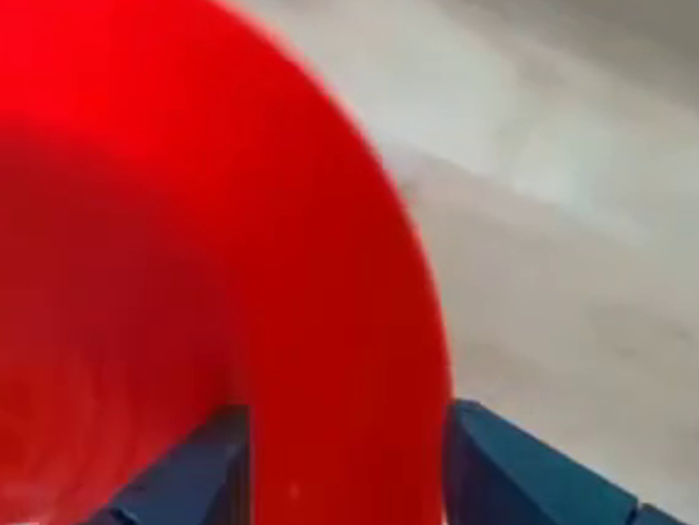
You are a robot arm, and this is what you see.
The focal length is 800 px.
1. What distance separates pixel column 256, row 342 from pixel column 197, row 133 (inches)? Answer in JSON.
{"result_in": 1.5}
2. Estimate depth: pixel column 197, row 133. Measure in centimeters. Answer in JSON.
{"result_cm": 13.4}
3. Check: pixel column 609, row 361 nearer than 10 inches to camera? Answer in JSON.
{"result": true}
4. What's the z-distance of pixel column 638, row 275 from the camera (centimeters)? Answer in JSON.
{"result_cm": 16.0}
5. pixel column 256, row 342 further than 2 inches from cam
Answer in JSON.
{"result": true}
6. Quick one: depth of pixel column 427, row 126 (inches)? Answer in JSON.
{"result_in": 6.1}
